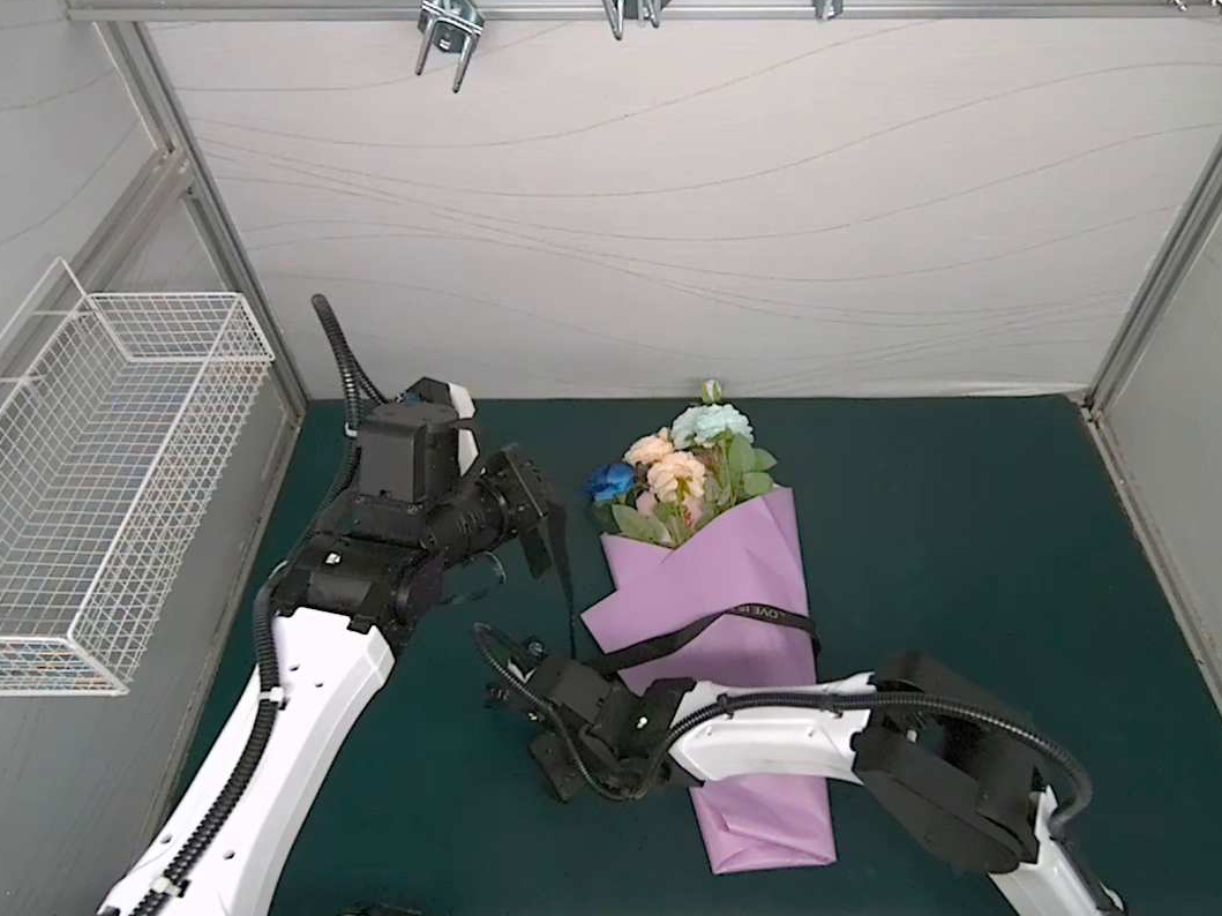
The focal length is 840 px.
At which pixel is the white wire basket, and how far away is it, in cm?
(92, 483), 72.7 cm
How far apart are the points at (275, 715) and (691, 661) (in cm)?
55.5
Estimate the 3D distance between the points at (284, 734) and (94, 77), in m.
0.757
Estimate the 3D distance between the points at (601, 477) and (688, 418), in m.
0.145
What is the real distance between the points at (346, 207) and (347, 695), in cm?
73.8
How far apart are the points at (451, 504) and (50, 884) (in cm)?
54.3
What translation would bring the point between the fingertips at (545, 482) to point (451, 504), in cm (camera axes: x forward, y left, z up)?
-15.2, 4.6, -1.5
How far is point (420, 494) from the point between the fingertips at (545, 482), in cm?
21.4
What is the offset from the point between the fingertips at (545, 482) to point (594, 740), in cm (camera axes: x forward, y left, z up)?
-7.0, -5.2, -21.4
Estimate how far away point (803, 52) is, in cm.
89.1
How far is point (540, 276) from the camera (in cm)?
109.9
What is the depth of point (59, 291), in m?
0.776
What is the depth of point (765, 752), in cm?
59.1
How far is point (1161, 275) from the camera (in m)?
1.094
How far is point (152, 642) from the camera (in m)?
0.634
